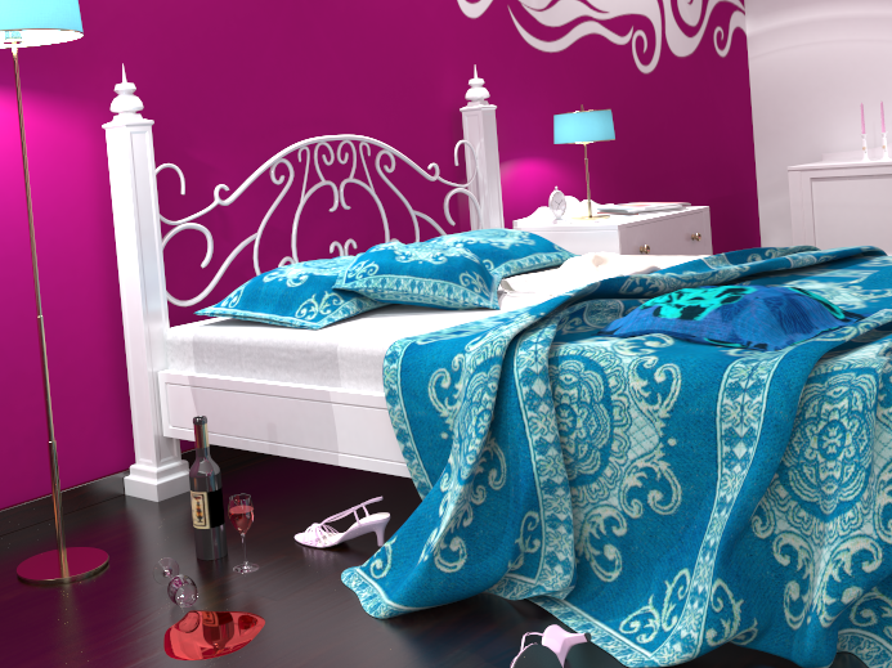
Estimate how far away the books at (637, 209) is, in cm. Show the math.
Opposite edges: (597, 207), (690, 206)
True span ~ 36.7 cm
Apparent span = sqrt((690 - 597)**2 + (207 - 206)**2) = 93 px
Focal length ~ 1140 px
Distance = focal length * true span / apparent span = 1140 * 36.7 / 93 = 449.9 cm
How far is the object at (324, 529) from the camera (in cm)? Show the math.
Opposite edges: (294, 538), (381, 500)
True span ~ 21.0 cm
Apparent span = sqrt((381 - 294)**2 + (538 - 500)**2) = 95 px
Distance = focal length * true span / apparent span = 1140 * 21.0 / 95 = 252.0 cm
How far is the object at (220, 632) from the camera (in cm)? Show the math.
Opposite edges: (166, 630), (261, 630)
True span ~ 17.4 cm
Apparent span = 261 - 166 = 95 px
Distance = focal length * true span / apparent span = 1140 * 17.4 / 95 = 208.8 cm
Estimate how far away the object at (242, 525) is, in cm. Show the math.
Opposite edges: (239, 493), (245, 573)
True span ~ 17.1 cm
Apparent span = sqrt((245 - 239)**2 + (573 - 493)**2) = 80 px
Distance = focal length * true span / apparent span = 1140 * 17.1 / 80 = 243.7 cm
